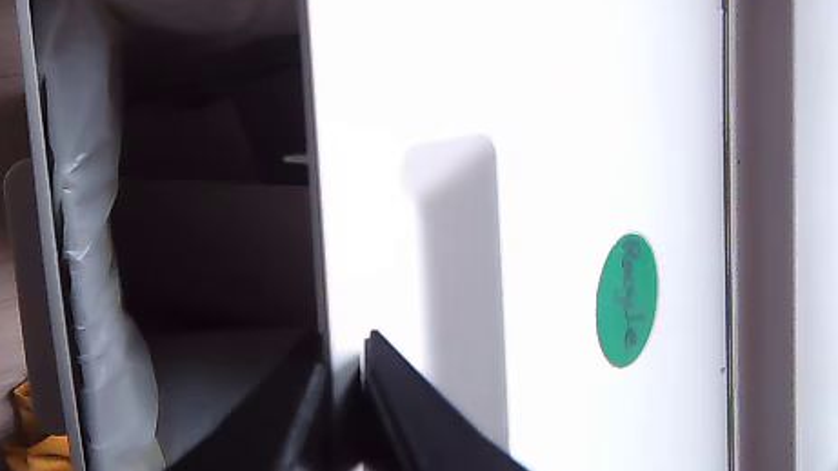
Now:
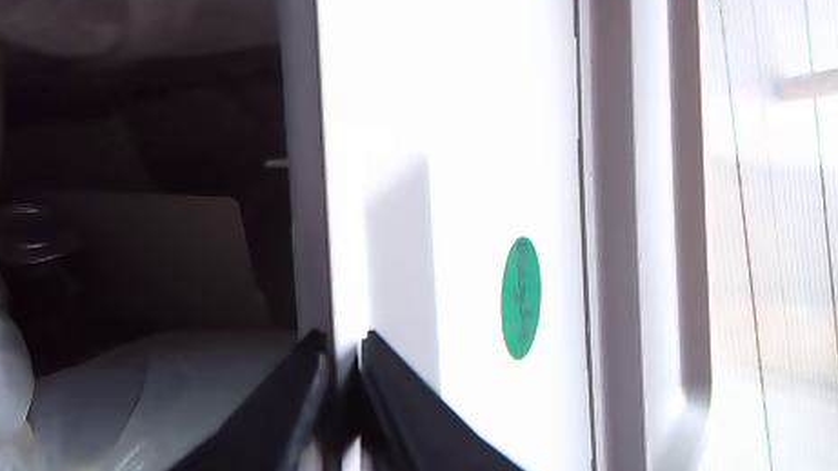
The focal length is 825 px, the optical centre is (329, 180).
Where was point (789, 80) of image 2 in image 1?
out of view
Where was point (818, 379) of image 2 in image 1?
out of view
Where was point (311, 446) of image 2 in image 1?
on the gripper
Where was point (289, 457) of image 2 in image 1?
on the gripper
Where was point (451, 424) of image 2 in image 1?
on the gripper
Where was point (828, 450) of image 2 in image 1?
out of view
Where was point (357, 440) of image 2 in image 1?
moved
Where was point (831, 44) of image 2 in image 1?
out of view
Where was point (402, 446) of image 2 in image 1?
on the gripper
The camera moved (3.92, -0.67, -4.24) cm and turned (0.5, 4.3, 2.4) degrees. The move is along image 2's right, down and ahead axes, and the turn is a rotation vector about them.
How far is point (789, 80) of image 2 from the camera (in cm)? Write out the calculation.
Match in image 1: out of view, so can't triangulate
Depth by eye ≈ 59.0 cm
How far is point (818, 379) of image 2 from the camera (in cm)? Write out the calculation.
Match in image 1: out of view, so can't triangulate
Depth by eye ≈ 64.2 cm
